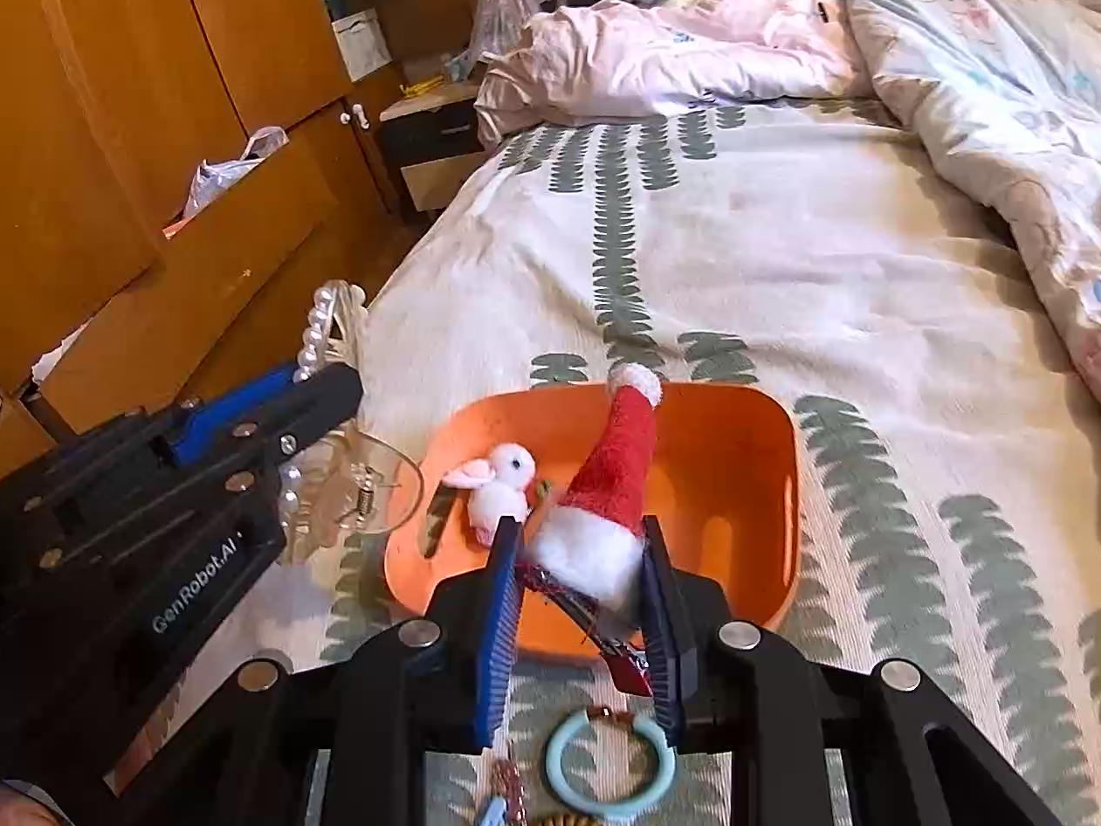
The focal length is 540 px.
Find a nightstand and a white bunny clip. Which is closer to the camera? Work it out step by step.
Nightstand: at (428, 135), depth ~ 142.9 cm
White bunny clip: at (498, 489), depth ~ 31.1 cm
Comparison: 31.1 < 142.9
Closer: white bunny clip
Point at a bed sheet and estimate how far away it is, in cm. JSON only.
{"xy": [761, 258], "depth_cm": 45.8}
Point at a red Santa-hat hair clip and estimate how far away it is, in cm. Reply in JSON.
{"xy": [613, 493], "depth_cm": 10.8}
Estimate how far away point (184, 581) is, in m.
0.08
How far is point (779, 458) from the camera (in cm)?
26.6
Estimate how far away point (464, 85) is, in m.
1.39
